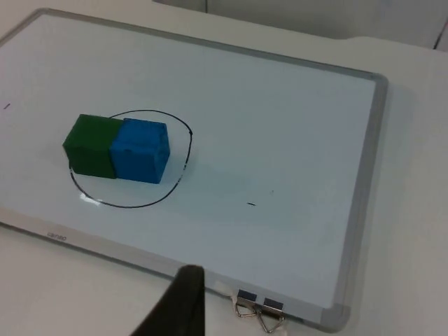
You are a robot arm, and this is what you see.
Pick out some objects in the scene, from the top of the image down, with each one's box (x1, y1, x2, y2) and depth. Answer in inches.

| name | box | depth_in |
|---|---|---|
| whiteboard | [0, 11, 386, 320] | 20.5 |
| green cube | [63, 115, 122, 178] | 18.0 |
| blue cube | [109, 118, 170, 184] | 17.8 |
| metal binder clip | [234, 290, 257, 318] | 15.7 |
| metal binder clip | [257, 298, 285, 334] | 15.5 |

